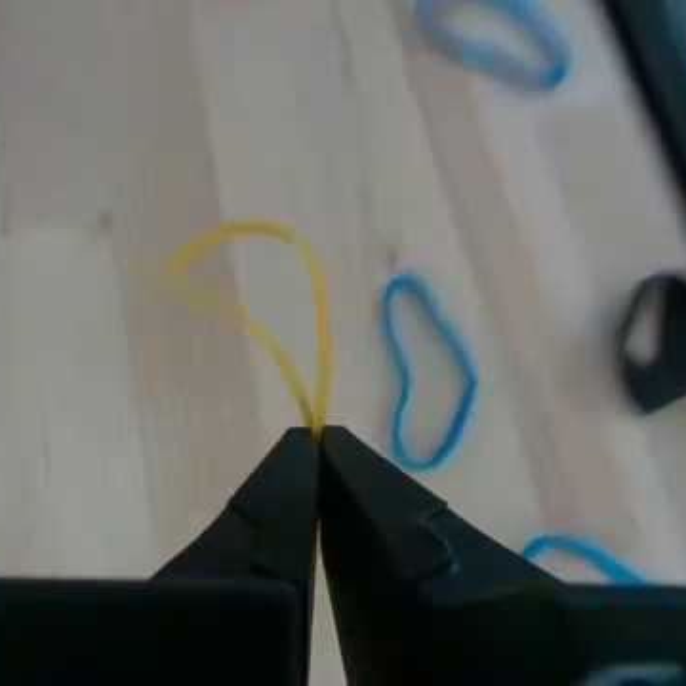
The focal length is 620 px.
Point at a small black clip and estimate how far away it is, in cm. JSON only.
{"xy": [664, 343], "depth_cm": 23.3}
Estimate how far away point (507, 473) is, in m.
0.23
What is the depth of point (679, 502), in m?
0.23
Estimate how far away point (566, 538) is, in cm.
22.3
